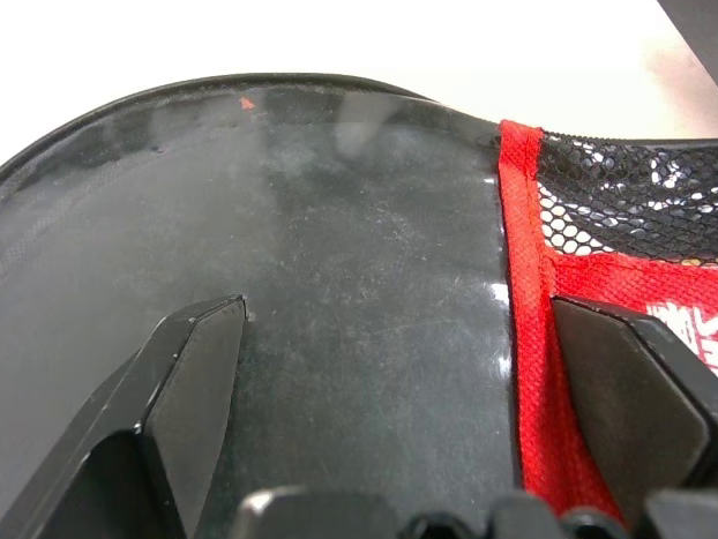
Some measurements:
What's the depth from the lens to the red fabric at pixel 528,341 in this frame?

10.6 cm

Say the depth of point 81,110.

17.5 cm

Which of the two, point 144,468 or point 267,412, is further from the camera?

point 267,412

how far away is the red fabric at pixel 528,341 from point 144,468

8.3 cm

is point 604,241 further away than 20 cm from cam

nope

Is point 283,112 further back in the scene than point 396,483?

yep

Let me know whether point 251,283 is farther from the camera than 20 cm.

nope

